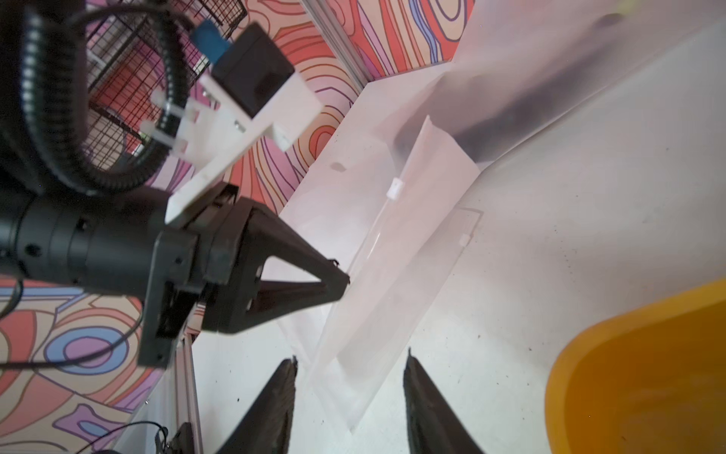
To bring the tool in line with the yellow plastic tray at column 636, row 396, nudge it right.
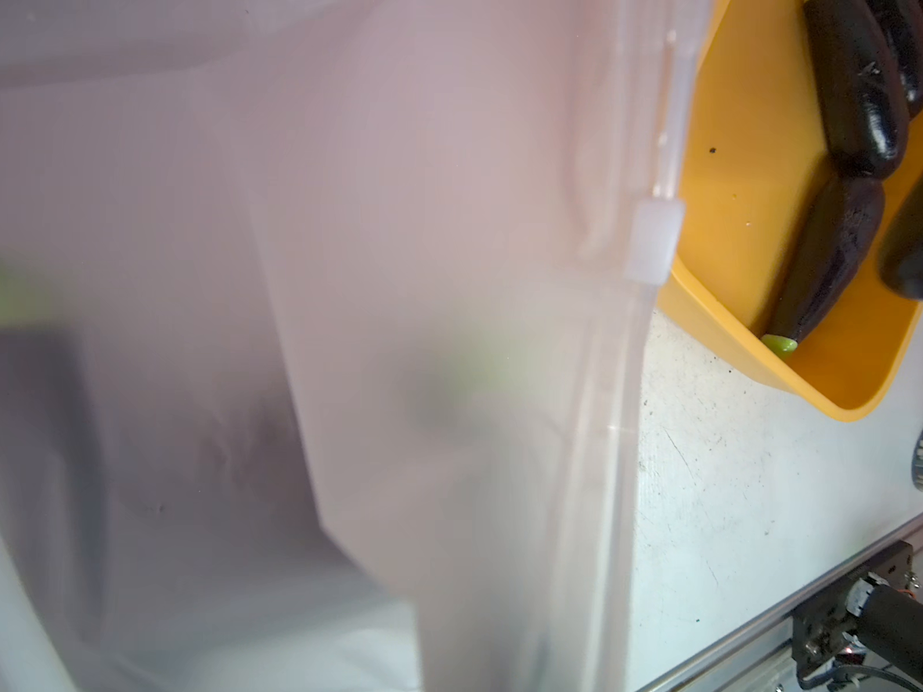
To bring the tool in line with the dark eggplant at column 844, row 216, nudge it right.
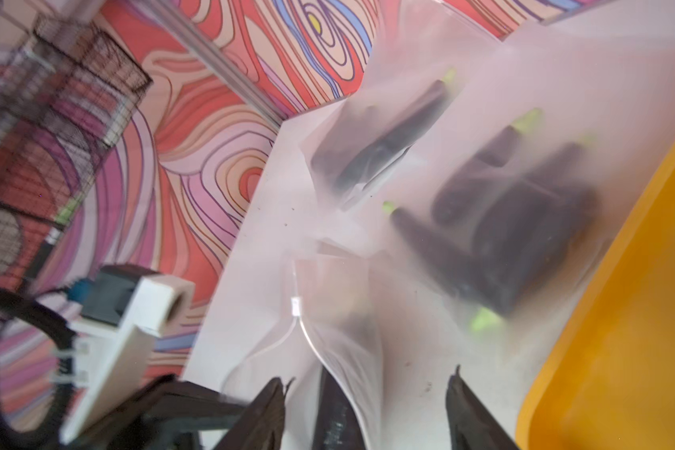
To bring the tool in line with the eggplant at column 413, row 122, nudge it right.
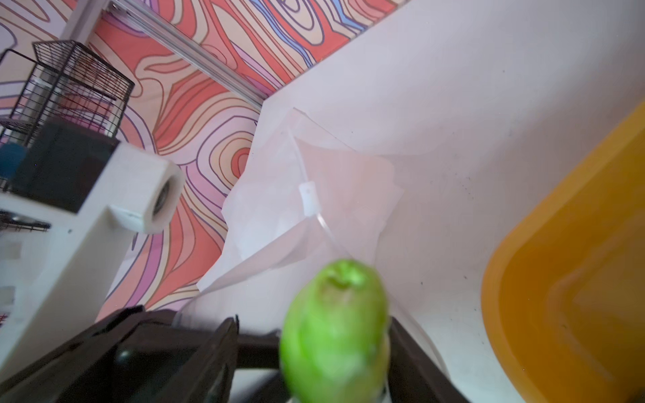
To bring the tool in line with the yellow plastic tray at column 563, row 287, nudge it right.
